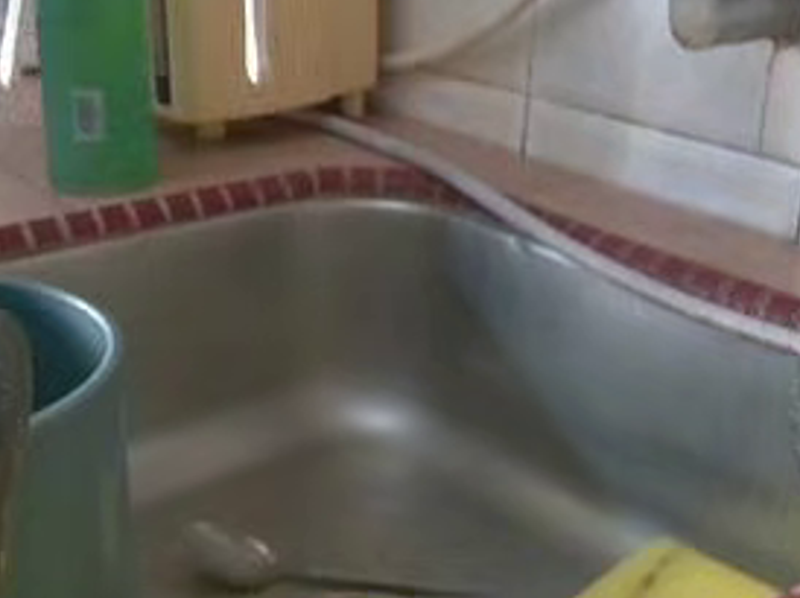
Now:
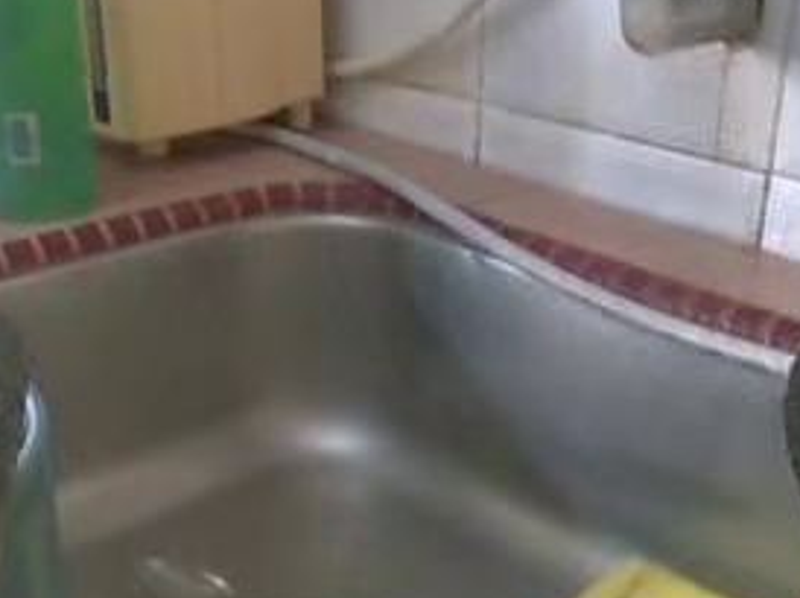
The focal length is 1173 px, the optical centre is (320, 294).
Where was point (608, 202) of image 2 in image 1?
[651, 195]
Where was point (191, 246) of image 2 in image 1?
[244, 225]
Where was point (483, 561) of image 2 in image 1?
[517, 538]
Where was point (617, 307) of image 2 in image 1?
[656, 294]
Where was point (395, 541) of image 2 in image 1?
[432, 516]
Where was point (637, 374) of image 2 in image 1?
[674, 359]
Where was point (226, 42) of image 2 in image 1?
[284, 30]
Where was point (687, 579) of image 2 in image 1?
[716, 559]
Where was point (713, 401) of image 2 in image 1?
[747, 385]
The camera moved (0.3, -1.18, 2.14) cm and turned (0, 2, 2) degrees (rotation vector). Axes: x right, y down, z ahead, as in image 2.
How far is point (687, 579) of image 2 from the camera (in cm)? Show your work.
Match in image 1: (716, 559)
Lens distortion: small
With the camera's turn undone = (716, 559) rotated by (0, -2, -2) degrees = (680, 543)
Disparity in y = 543 - 579 = -36 px
Pixels from centre = 543 - 294 = 249 px
Depth = (focal length * move down - pixels from centre * move ahead) / disparity = (1173 * (-1.18) - 249 * 2.14) / (-36) = (-1384.14 - 532.86) / (-36) = -1917 / (-36) = 53.2 cm
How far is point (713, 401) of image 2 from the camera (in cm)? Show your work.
Match in image 1: (747, 385)
Lens distortion: small
With the camera's turn undone = (747, 385) rotated by (0, -2, -2) degrees = (704, 370)
Disparity in y = 370 - 401 = -31 px
Pixels from centre = 370 - 294 = 76 px
Depth = (focal length * move down - pixels from centre * move ahead) / disparity = (1173 * (-1.18) - 76 * 2.14) / (-31) = (-1384.14 - 162.64) / (-31) = -1546.78 / (-31) = 49.9 cm
